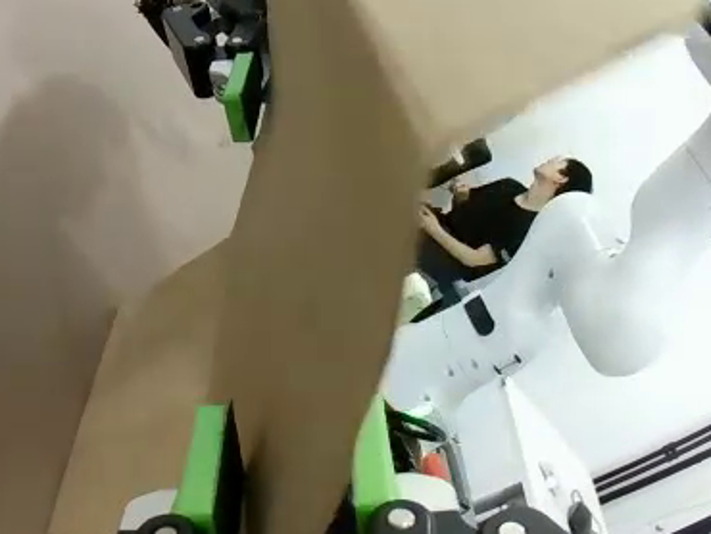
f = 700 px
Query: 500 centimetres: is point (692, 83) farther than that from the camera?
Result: no
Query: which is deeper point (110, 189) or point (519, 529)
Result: point (110, 189)
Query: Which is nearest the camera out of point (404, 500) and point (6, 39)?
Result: point (404, 500)
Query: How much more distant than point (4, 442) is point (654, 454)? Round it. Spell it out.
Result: two hundred nineteen centimetres
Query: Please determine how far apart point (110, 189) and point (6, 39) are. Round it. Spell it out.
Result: eleven centimetres
